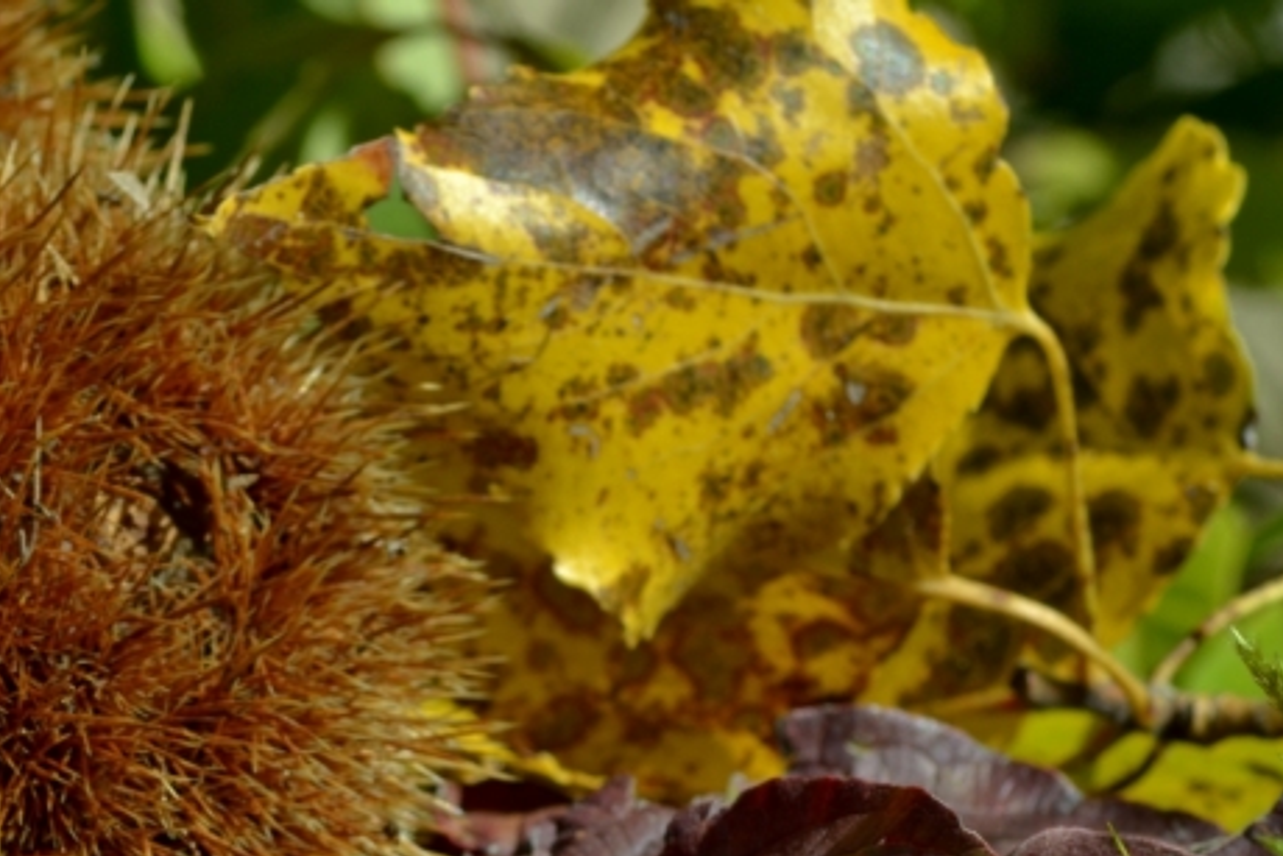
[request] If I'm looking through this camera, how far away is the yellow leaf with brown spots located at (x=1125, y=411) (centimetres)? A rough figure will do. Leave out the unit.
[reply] 27
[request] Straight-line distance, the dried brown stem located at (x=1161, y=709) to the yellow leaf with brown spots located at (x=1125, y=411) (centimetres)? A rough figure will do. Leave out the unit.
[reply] 3
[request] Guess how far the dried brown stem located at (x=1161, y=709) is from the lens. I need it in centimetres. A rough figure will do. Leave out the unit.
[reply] 26
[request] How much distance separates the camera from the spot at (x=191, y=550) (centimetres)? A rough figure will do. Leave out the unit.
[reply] 22
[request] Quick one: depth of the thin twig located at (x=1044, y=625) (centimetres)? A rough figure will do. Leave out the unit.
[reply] 25
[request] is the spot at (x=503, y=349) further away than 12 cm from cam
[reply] yes
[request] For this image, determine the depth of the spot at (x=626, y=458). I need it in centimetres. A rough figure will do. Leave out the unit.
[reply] 24
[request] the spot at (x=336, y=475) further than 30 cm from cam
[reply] no
